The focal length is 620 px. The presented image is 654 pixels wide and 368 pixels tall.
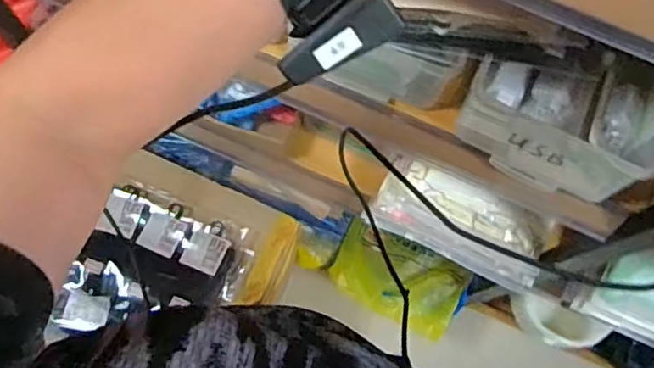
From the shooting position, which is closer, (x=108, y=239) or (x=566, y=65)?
(x=566, y=65)

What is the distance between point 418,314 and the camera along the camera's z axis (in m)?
1.318

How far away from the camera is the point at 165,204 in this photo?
1.115m

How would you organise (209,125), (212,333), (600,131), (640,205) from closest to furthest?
(212,333), (600,131), (640,205), (209,125)

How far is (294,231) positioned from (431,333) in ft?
1.292

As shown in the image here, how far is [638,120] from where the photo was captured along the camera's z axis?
0.635m

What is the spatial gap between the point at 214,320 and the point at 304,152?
71.7 cm

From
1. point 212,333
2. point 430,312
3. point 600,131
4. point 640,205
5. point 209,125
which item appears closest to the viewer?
point 212,333

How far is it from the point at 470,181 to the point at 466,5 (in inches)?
16.14

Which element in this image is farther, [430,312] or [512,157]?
[430,312]

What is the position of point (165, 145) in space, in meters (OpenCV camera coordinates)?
(-0.329, -0.079, 1.260)

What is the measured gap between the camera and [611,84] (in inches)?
25.51

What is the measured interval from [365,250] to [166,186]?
42.7 cm

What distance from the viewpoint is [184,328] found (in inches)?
11.66

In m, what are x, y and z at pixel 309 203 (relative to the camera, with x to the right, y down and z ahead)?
(-0.037, 0.039, 1.263)

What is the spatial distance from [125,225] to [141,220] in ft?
0.092

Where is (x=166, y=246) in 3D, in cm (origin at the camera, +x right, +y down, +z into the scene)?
(-27.4, 10.7, 105.5)

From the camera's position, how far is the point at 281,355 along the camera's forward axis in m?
0.317

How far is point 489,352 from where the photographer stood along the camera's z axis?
67.63 inches

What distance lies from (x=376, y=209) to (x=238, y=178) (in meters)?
0.446

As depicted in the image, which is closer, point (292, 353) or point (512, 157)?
point (292, 353)

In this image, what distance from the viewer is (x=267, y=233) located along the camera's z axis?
3.585 ft

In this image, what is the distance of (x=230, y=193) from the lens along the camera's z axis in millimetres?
1171
